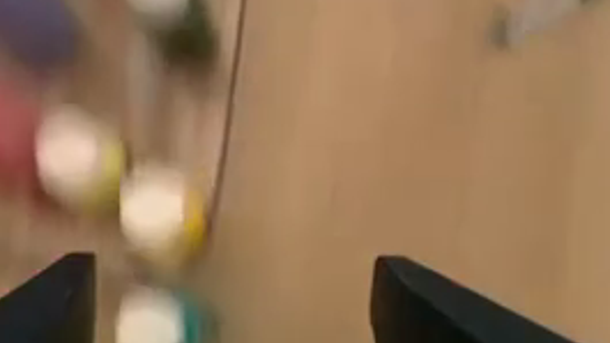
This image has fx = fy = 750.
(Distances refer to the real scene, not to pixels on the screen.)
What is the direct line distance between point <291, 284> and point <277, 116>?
9.0 centimetres.
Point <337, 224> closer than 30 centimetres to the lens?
No.
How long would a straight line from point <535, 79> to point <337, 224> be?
12.5 centimetres.
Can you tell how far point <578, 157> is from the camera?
39.9 centimetres.
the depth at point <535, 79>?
40.7 centimetres.
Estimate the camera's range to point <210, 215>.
39.6 centimetres.
